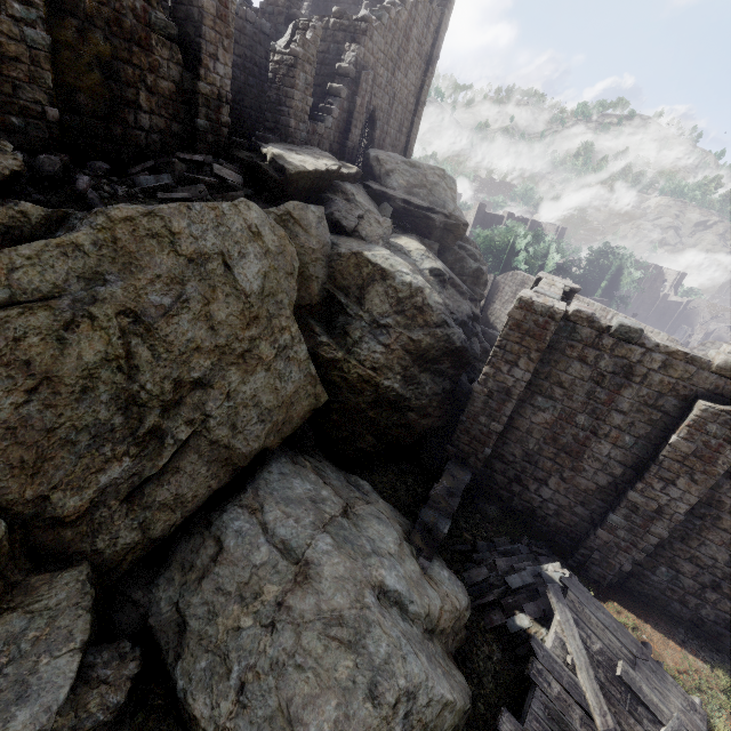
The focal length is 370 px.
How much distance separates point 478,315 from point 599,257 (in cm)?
4236

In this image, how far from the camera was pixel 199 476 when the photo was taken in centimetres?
793

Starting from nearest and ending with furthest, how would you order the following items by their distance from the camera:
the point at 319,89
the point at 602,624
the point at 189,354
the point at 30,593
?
the point at 30,593 → the point at 189,354 → the point at 602,624 → the point at 319,89

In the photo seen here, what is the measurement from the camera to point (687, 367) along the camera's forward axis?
9.22 metres

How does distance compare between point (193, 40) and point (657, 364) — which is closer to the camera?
point (657, 364)

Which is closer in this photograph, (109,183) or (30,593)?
(30,593)

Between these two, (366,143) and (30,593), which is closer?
(30,593)

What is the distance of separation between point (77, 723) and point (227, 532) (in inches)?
130

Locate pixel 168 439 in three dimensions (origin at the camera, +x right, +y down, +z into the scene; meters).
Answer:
(-4.00, 1.49, 7.41)

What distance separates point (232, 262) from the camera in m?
8.53

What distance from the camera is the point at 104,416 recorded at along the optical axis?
6.62 meters

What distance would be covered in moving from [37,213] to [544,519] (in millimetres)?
15399

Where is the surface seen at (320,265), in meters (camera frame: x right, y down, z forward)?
(-1.43, -3.17, 11.61)

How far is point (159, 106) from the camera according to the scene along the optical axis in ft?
34.7

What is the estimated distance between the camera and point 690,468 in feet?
31.2

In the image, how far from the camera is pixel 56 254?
618 cm

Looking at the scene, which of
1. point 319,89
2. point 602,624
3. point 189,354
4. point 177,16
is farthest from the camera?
point 319,89

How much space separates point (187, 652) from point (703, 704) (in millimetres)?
12234

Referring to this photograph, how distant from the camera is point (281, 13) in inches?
738

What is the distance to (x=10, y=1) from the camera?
7.05 metres

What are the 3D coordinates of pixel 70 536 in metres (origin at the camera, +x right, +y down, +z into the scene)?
(-5.03, 2.91, 6.23)

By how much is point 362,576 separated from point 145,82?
13662 millimetres

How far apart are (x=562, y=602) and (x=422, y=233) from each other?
1676 centimetres
